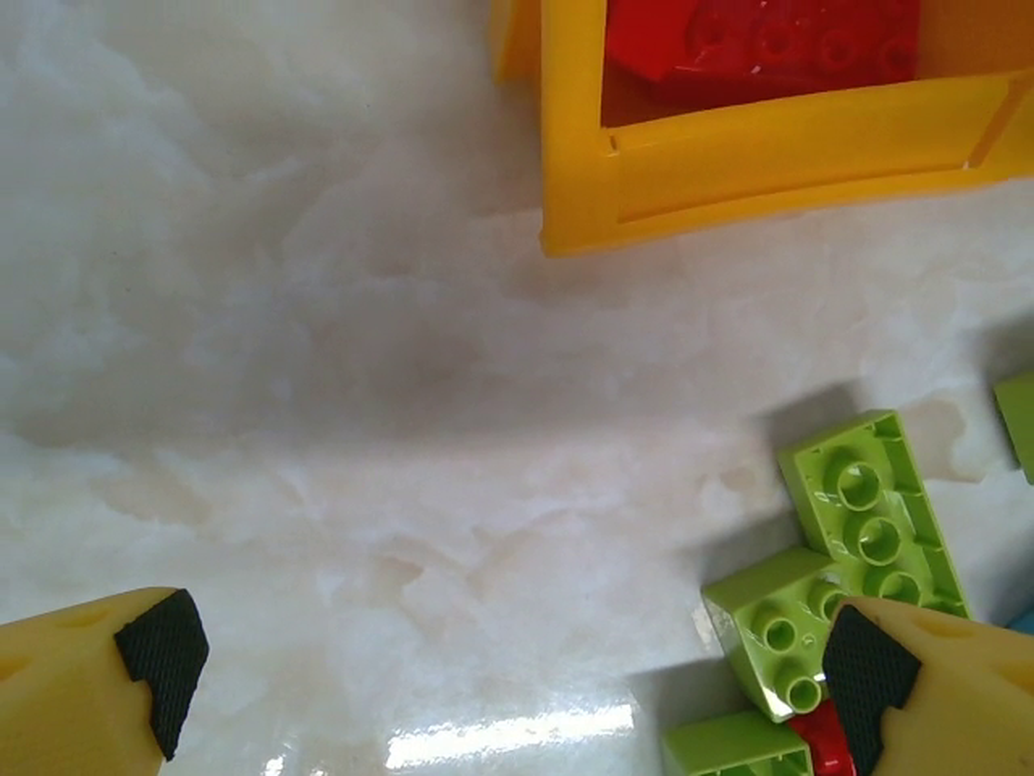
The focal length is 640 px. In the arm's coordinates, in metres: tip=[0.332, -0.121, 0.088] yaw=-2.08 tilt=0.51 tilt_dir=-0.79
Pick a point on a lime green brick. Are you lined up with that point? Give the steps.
Lime green brick: pixel (740, 744)
Going straight down, the gripper lands at: (467, 532)
Gap right in the picture ~ 0.068 m
Gap up in the picture ~ -0.052 m
Picture right, in the arm's axes = (cos(yaw), sin(yaw)) = (cos(-2.08), sin(-2.08)) = (-0.487, -0.873)
Picture up, in the arm's axes = (-sin(yaw), cos(yaw)) = (0.873, -0.487)
Move = gap right * picture right + gap up * picture up = 0.068 * (-0.487, -0.873) + (-0.052) * (0.873, -0.487) = (-0.079, -0.034) m
Target = tip + move = (0.332, -0.121) + (-0.079, -0.034) = (0.253, -0.155) m
Length of the move = sqrt((-0.079)**2 + (-0.034)**2) = 0.086 m
Lined up (within 0.02 m)? 0.086 >= 0.02, so no
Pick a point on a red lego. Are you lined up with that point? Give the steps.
Red lego: pixel (819, 728)
Going straight down, the gripper lands at: (467, 532)
Gap right in the picture ~ 0.085 m
Gap up in the picture ~ -0.046 m
Picture right, in the arm's axes = (cos(yaw), sin(yaw)) = (cos(-2.08), sin(-2.08)) = (-0.487, -0.873)
Picture up, in the arm's axes = (-sin(yaw), cos(yaw)) = (0.873, -0.487)
Move = gap right * picture right + gap up * picture up = 0.085 * (-0.487, -0.873) + (-0.046) * (0.873, -0.487) = (-0.082, -0.052) m
Target = tip + move = (0.332, -0.121) + (-0.082, -0.052) = (0.250, -0.173) m
Length of the move = sqrt((-0.082)**2 + (-0.052)**2) = 0.097 m
Lined up (within 0.02 m)? 0.097 >= 0.02, so no
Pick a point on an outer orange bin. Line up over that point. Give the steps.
Outer orange bin: pixel (634, 173)
Going straight down, the gripper lands at: (467, 532)
Gap right in the picture ~ 0.030 m
Gap up in the picture ~ 0.081 m
Picture right, in the arm's axes = (cos(yaw), sin(yaw)) = (cos(-2.08), sin(-2.08)) = (-0.487, -0.873)
Picture up, in the arm's axes = (-sin(yaw), cos(yaw)) = (0.873, -0.487)
Move = gap right * picture right + gap up * picture up = 0.030 * (-0.487, -0.873) + 0.081 * (0.873, -0.487) = (0.056, -0.066) m
Target = tip + move = (0.332, -0.121) + (0.056, -0.066) = (0.388, -0.187) m
Length of the move = sqrt(0.056**2 + (-0.066)**2) = 0.087 m
Already lined up (within 0.02 m)? 0.087 >= 0.02, so no
